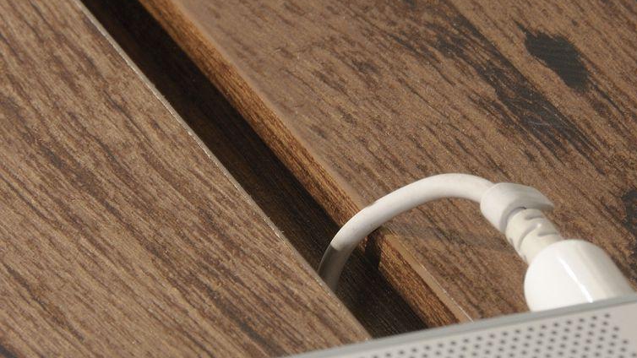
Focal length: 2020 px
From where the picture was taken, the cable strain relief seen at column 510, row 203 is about 0.26 m away.
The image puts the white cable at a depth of 0.26 m.
